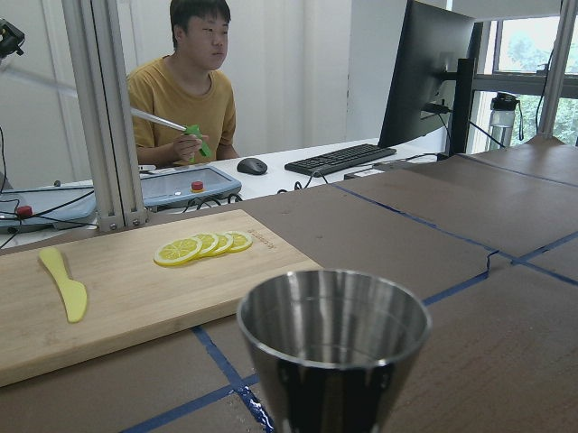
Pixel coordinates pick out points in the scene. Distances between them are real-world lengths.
### So how far is pixel x=258, y=363 from pixel x=442, y=375?
approx. 204 mm

### what's the gap in depth from pixel x=555, y=361 to pixel x=440, y=207
approx. 363 mm

### Depth ordering question: pixel x=544, y=359 in front of pixel x=21, y=275 relative to the camera? (yes/no)
yes

### how far is pixel x=544, y=359 from pixel x=440, y=207 in real life
approx. 390 mm

### From this vantage point, how far off is pixel x=442, y=375?
approx. 347 mm

### As seen in the photo, which lies farther from the camera: pixel x=214, y=43 or pixel x=258, y=363?
pixel x=214, y=43

